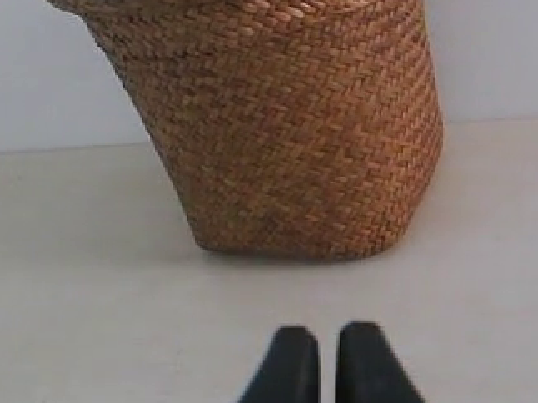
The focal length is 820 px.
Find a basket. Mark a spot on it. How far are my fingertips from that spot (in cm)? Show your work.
Where the fingertips would meet: at (325, 383), depth ≈ 12.0 cm
Basket: at (264, 50), depth ≈ 46.6 cm
Forward = object depth - fingertip depth = 46.6 - 12.0 = 34.6 cm
Right of the fingertips ≈ -3.6 cm
Down from the fingertips ≈ -9.7 cm
Total distance = sqrt(forward^2 + right^2 + down^2) = sqrt(34.6^2 + (-3.6)^2 + (-9.7)^2) = 36.1 cm
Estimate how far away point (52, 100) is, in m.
0.850
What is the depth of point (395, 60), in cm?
51.5
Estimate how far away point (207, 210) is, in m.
0.574
